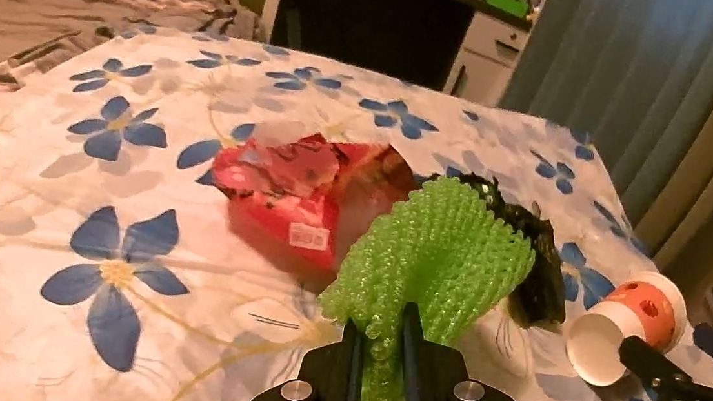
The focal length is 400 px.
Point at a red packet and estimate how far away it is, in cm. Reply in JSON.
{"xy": [303, 197], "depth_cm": 21.8}
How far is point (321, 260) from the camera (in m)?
0.206
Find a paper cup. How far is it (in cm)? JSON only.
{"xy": [647, 305], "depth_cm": 22.2}
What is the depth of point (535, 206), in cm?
41.6
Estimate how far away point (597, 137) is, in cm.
79.3
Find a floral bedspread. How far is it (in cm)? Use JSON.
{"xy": [66, 288], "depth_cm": 16.3}
